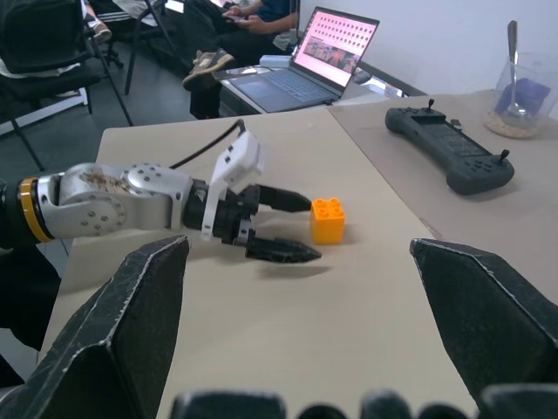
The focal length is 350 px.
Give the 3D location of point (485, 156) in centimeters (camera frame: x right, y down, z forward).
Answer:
(28.1, -7.0, 45.8)

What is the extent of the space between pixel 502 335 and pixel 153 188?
29.6 centimetres

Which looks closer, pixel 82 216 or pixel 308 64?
pixel 82 216

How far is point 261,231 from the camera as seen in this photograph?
0.391 meters

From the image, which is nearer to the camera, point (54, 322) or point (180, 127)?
point (54, 322)

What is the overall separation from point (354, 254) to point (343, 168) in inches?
6.58

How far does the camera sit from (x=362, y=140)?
55.6cm

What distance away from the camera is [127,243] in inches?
14.62

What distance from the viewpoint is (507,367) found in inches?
2.59

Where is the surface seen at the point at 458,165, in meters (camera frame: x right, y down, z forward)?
(0.235, -0.056, 0.441)

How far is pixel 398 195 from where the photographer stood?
17.47 inches

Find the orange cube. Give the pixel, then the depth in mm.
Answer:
(329, 220), 350 mm

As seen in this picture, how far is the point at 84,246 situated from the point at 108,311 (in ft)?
1.140

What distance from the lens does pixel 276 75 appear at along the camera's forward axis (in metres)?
1.271

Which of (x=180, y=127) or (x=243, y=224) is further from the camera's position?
(x=180, y=127)

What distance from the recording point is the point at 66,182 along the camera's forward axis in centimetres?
30.1

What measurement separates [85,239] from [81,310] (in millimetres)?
349

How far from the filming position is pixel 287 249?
33.3 cm
